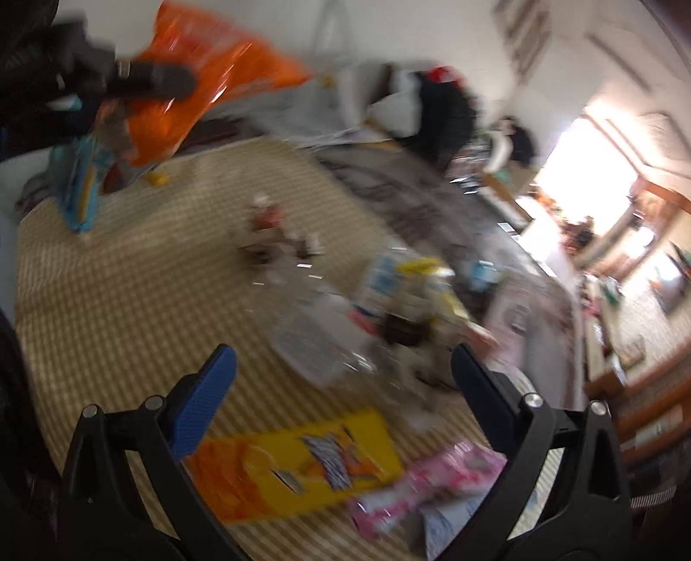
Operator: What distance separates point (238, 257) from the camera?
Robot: about 25.4 centimeters
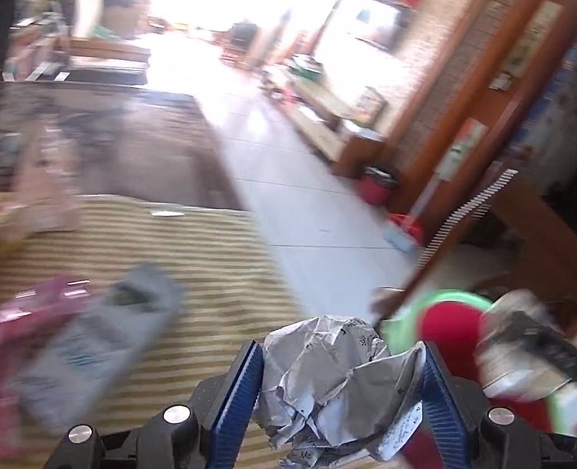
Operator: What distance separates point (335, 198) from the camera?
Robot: about 233.9 centimeters
